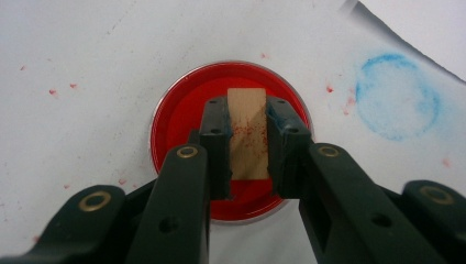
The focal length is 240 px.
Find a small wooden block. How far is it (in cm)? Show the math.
Location: (246, 98)
Edge pixels: (246, 89), (249, 179)
Apparent size = √((249 - 246)² + (179 - 89)²) = 90 px
Physical size ≈ 3.8 cm
Depth = focal length · physical size / apparent size = 240 · 3.8 / 90 = 10.1 cm
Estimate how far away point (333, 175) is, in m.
0.067
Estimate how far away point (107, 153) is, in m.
0.127
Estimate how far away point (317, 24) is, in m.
0.138
